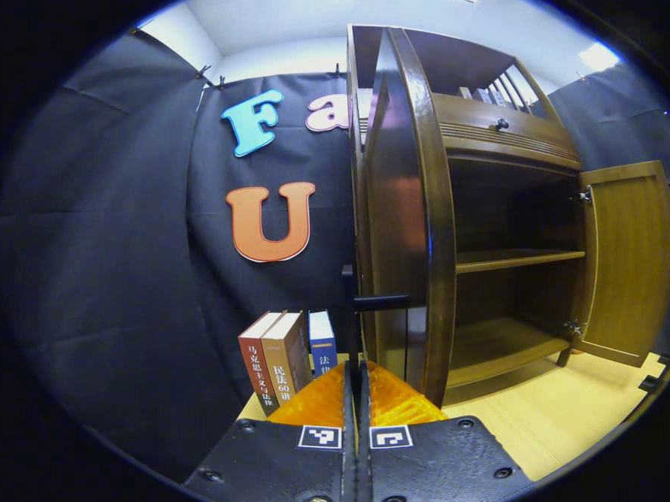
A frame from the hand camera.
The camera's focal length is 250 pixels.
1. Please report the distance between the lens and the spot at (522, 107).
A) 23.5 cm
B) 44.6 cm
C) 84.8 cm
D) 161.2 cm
B) 44.6 cm
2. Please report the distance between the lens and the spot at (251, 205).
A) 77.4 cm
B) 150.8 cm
A) 77.4 cm
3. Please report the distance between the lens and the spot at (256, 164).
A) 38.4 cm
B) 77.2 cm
B) 77.2 cm
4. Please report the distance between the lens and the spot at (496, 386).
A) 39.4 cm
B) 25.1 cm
A) 39.4 cm
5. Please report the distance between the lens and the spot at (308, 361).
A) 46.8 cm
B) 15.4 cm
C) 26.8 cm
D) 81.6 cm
A) 46.8 cm
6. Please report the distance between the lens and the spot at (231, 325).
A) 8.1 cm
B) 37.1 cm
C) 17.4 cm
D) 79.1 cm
D) 79.1 cm
